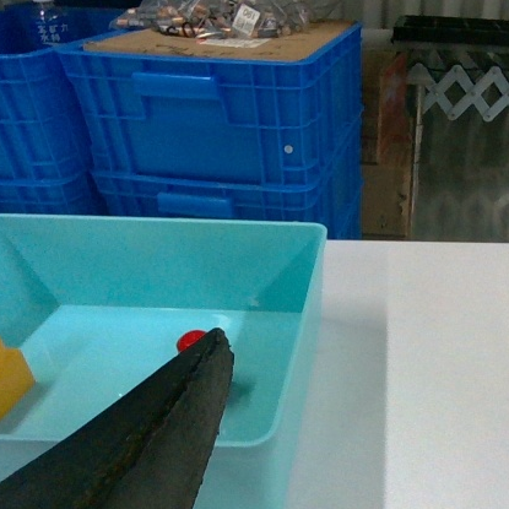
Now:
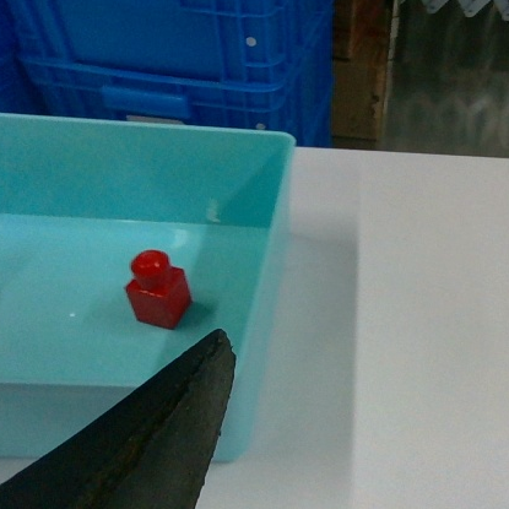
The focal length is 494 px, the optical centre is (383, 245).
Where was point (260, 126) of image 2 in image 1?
[295, 222]
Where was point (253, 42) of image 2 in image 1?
[290, 149]
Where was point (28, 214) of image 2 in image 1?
[87, 305]
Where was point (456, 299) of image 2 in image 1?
[485, 377]
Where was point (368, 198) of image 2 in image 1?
[396, 283]
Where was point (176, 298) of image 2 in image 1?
hidden
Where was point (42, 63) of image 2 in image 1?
[109, 176]
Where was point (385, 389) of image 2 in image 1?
[416, 466]
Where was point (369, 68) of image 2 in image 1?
[396, 169]
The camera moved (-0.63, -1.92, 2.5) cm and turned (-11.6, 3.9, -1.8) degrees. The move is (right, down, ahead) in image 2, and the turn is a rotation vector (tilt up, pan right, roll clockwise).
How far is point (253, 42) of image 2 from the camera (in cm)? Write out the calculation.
In image 1: (290, 149)
Lens distortion: small
With the camera's turn undone = (290, 149) rotated by (11.6, -3.9, 1.8) degrees = (252, 33)
Disparity in y = 33 − 42 = -9 px, too small to triangulate
Estimated depth ≈ 54.7 cm
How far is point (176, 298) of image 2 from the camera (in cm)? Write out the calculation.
In image 1: hidden, so can't triangulate
Estimated depth ≈ 36.4 cm
